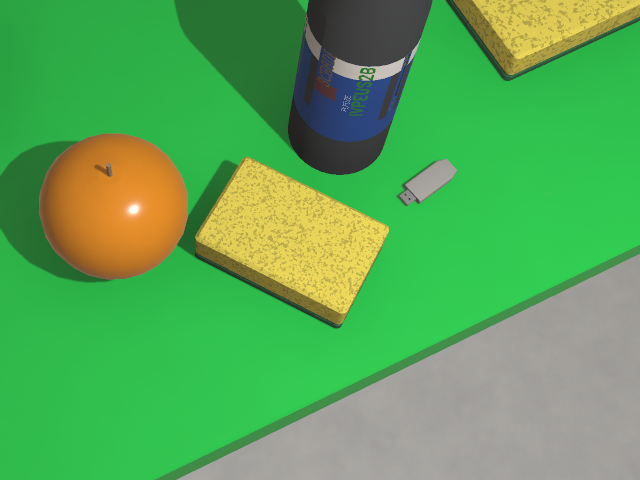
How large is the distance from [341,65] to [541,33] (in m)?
0.184

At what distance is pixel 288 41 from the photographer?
2.156ft

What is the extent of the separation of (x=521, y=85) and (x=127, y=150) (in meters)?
0.267

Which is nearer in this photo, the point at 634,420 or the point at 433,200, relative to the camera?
the point at 433,200

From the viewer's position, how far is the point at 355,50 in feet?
1.662

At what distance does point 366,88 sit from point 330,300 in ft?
0.375

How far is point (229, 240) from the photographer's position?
1.858ft

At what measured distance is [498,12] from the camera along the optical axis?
2.134 feet

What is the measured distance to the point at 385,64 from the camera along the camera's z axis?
519 millimetres

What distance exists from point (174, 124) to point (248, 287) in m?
0.113

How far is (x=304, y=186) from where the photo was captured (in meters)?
0.585

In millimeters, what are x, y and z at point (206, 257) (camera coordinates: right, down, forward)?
(-63, 10, 580)

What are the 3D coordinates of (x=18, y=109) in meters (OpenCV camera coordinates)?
(-0.179, -0.077, 0.615)

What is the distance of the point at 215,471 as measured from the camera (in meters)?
1.435

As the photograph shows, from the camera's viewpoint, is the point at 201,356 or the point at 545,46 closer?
the point at 201,356

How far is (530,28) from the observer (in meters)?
0.648

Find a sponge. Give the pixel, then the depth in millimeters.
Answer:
[290,241], 570 millimeters

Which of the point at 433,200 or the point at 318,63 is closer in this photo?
the point at 318,63
